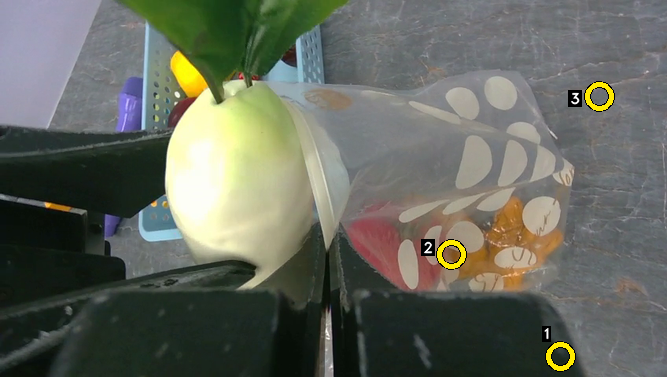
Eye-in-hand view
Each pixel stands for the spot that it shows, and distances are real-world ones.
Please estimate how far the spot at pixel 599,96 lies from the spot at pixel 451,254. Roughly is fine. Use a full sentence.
The Euclidean distance from the spot at pixel 599,96 to the spot at pixel 451,254 measures 0.19 metres.
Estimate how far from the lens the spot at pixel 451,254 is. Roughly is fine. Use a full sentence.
Measured from the camera, the spot at pixel 451,254 is 0.31 metres away.
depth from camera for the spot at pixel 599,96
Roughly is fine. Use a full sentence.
In this image, the depth of the spot at pixel 599,96 is roughly 0.30 metres.
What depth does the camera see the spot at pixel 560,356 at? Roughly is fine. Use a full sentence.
The spot at pixel 560,356 has a depth from the camera of 0.03 metres.
